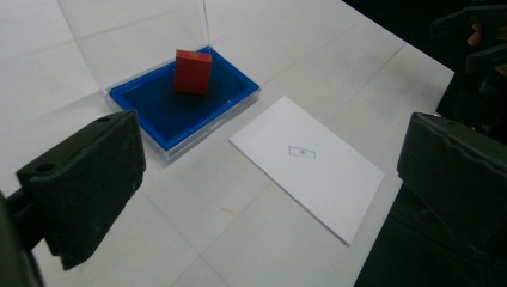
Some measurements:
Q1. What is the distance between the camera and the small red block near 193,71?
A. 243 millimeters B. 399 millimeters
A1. A. 243 millimeters

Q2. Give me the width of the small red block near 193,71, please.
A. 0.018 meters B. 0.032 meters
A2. B. 0.032 meters

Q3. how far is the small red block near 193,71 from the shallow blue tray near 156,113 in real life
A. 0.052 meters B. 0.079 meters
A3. A. 0.052 meters

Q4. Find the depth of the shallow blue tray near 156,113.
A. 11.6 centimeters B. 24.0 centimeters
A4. B. 24.0 centimeters

